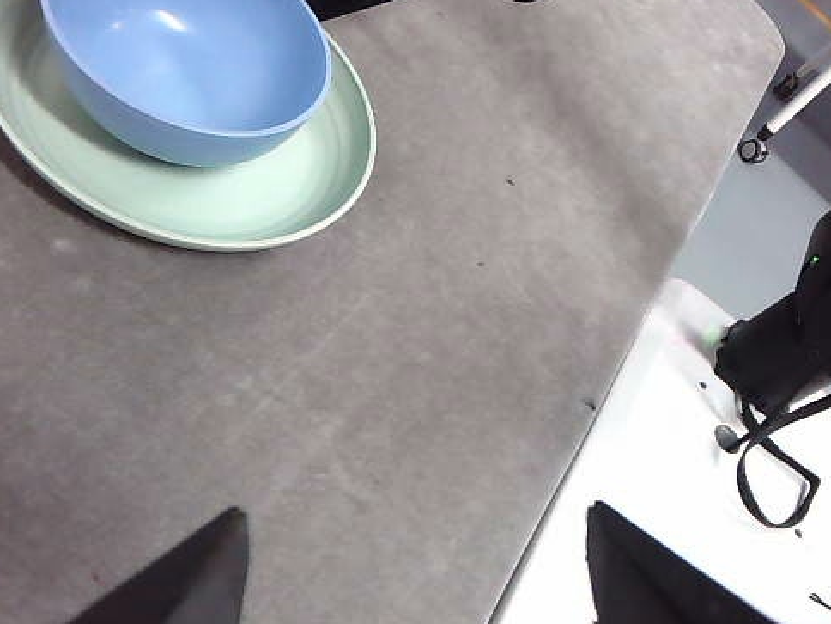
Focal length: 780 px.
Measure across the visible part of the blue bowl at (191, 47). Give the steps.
Real span: about 13.3 cm
Edge pixels: (57, 46), (327, 46)
Span in pixels = 327 - 57 = 270 px
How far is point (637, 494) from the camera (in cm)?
43.8
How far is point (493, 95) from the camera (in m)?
0.555
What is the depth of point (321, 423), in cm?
37.1
